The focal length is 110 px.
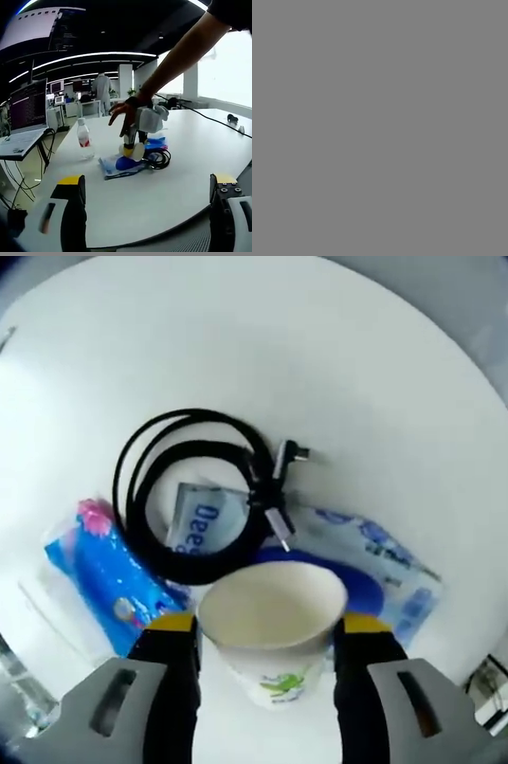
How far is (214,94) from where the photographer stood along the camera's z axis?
1978mm

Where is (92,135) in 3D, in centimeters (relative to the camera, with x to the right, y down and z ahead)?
(-22.7, 6.2, 71.6)

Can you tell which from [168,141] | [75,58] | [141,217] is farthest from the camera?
[75,58]

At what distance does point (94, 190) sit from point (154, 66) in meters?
5.260

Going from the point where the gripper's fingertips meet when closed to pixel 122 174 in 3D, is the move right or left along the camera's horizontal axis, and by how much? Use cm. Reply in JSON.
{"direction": "left", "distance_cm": 3.3}

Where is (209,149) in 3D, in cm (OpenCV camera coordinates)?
(39.8, 11.6, 41.9)

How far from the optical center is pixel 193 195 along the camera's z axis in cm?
22.2

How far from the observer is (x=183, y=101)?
2.582m

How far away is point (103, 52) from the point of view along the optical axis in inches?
136.51

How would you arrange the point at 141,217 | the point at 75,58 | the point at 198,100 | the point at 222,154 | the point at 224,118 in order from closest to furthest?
the point at 141,217, the point at 222,154, the point at 224,118, the point at 198,100, the point at 75,58

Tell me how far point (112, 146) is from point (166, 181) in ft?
1.093

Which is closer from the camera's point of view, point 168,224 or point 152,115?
point 168,224

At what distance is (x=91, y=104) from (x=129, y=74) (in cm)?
409.0

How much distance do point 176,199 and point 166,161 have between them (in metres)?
0.179

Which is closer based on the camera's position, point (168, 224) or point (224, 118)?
point (168, 224)

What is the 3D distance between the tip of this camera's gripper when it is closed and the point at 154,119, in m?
0.197

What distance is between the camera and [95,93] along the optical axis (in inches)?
105.54

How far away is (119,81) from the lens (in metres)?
5.578

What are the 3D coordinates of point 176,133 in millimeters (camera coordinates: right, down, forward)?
(318, 45, 657)

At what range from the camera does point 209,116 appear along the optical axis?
0.992m

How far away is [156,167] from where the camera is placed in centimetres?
36.0

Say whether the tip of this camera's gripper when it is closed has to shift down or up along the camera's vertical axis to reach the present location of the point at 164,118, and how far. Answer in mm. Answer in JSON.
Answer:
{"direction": "up", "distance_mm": 78}

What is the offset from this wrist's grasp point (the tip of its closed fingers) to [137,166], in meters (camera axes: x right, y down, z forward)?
(0.022, 0.091, 0.261)

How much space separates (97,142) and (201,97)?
286.8 cm

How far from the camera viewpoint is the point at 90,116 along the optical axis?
2.348 meters

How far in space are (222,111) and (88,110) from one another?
261.3 centimetres

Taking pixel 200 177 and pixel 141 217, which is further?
pixel 200 177
